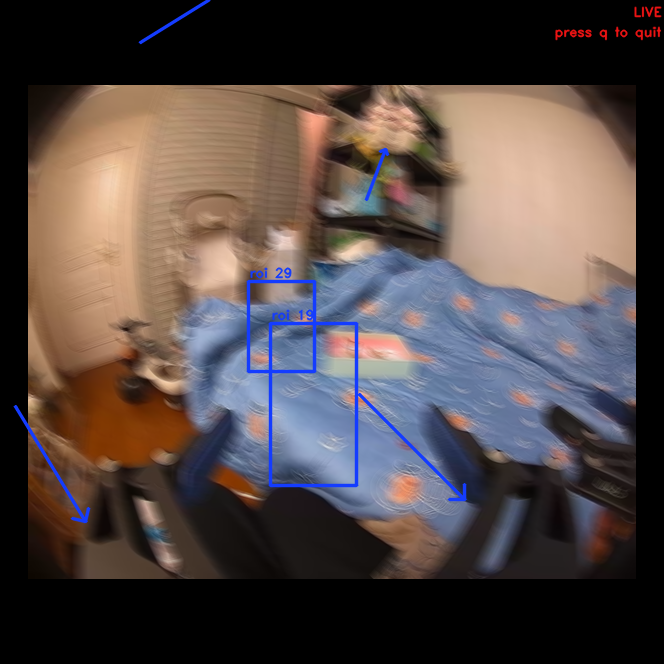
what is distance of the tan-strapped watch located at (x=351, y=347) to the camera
The tan-strapped watch located at (x=351, y=347) sits 52 centimeters from the camera.

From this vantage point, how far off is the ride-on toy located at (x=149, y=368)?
The depth at the ride-on toy located at (x=149, y=368) is 116 centimeters.

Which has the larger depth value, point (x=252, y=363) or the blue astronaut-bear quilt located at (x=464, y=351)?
Between point (x=252, y=363) and the blue astronaut-bear quilt located at (x=464, y=351), the greater distance from the camera belongs to the blue astronaut-bear quilt located at (x=464, y=351).

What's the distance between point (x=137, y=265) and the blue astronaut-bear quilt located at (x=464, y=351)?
Point (x=137, y=265) and the blue astronaut-bear quilt located at (x=464, y=351) sit about 180 centimeters from each other.

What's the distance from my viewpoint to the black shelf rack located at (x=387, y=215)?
The black shelf rack located at (x=387, y=215) has a depth from the camera of 92 centimeters.

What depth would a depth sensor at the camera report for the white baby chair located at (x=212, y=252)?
The white baby chair located at (x=212, y=252) sits 136 centimeters from the camera.

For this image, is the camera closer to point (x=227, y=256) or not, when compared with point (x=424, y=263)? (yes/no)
No

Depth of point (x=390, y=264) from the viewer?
In camera coordinates, point (x=390, y=264) has a depth of 82 centimeters.

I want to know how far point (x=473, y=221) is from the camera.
The depth at point (x=473, y=221) is 124 centimeters.

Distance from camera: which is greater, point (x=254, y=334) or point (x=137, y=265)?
Of point (x=254, y=334) and point (x=137, y=265), the one farther from the camera is point (x=137, y=265).

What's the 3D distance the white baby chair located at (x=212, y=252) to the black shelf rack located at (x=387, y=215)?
The 3D distance between the white baby chair located at (x=212, y=252) and the black shelf rack located at (x=387, y=215) comes to 115 centimeters.

